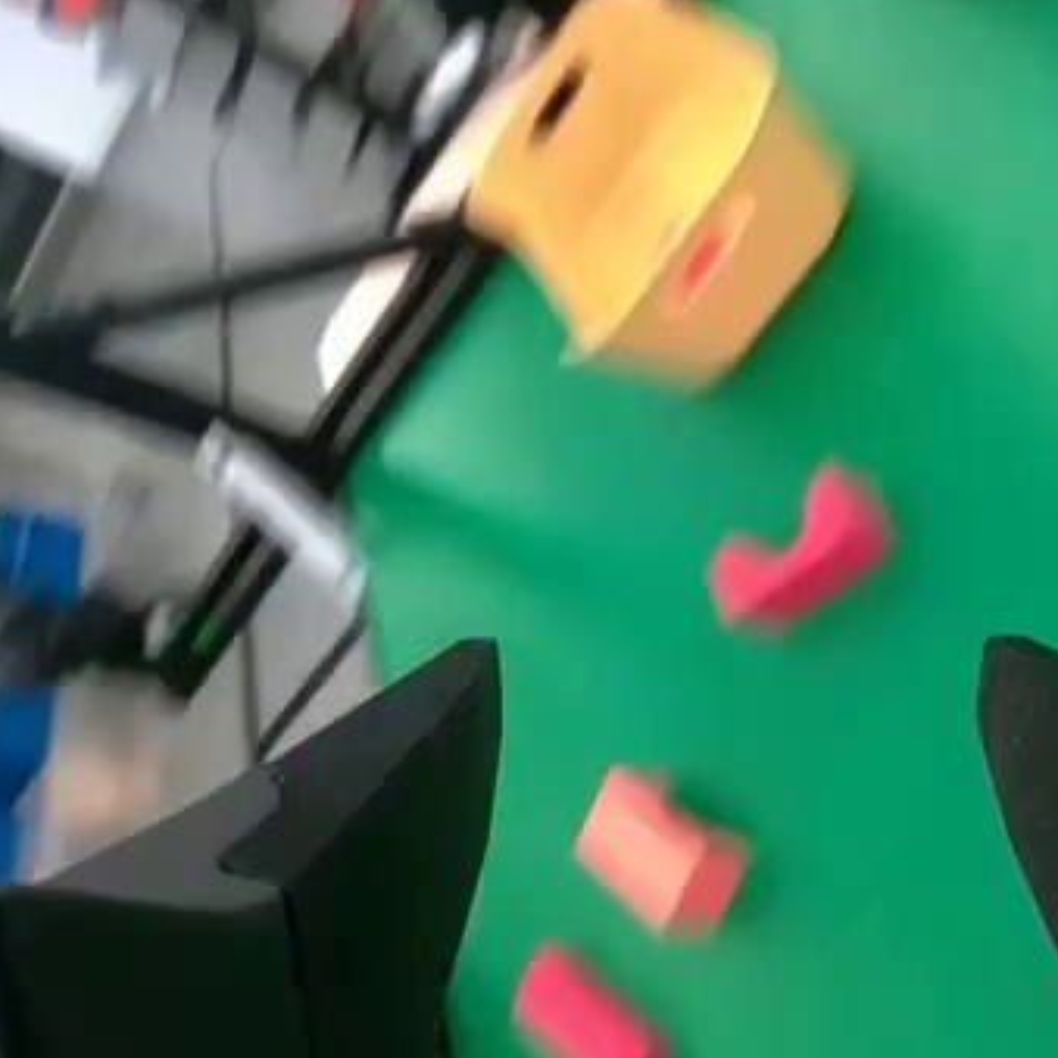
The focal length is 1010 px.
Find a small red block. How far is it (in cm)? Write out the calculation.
Pixel: (769, 588)
Edge pixels: (722, 613), (875, 499)
Size in pixels = sqrt((875 - 722)**2 + (613 - 499)**2) = 191 px
Actual size ~ 7.4 cm
Depth = focal length * actual size / size in pixels = 1010 * 7.4 / 191 = 39.1 cm
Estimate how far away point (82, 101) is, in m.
4.000
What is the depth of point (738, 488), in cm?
45.4
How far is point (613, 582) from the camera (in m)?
0.497
